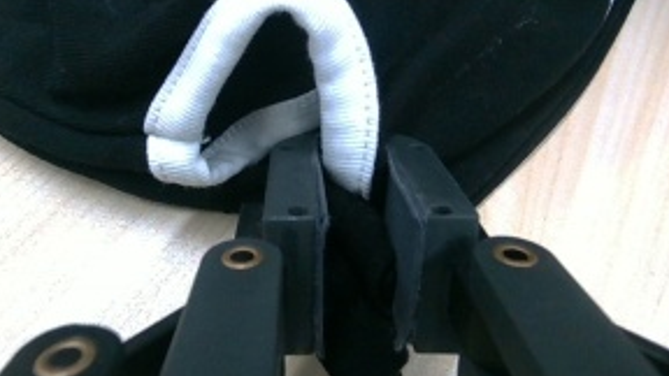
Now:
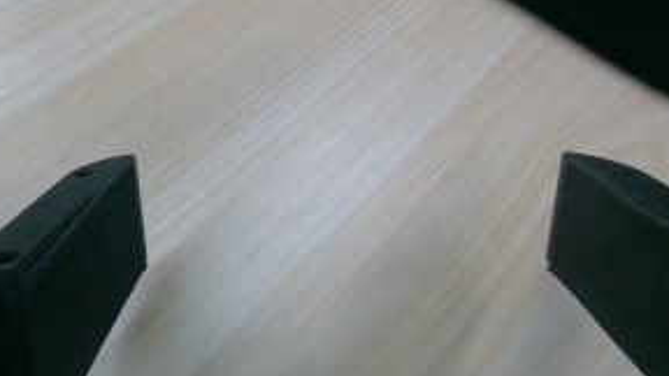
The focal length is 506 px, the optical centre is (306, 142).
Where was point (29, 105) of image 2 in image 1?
out of view
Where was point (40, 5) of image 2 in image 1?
out of view
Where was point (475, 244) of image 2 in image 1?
hidden
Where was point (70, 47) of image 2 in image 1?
out of view
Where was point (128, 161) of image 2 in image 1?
on the gripper
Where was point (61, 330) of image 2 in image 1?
on the gripper
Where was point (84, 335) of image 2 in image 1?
on the gripper
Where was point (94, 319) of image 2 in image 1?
on the gripper
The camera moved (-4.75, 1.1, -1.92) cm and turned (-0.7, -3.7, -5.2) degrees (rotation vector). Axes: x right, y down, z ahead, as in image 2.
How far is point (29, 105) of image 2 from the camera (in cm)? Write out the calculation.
Match in image 1: out of view, so can't triangulate
Depth by eye ≈ 13.7 cm
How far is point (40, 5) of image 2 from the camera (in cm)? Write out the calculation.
Match in image 1: out of view, so can't triangulate
Depth by eye ≈ 15.7 cm
